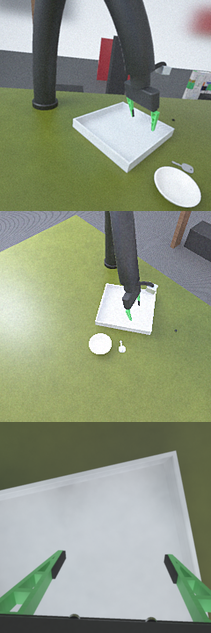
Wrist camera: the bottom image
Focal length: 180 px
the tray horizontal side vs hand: Left.
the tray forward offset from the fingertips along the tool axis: 3 cm.
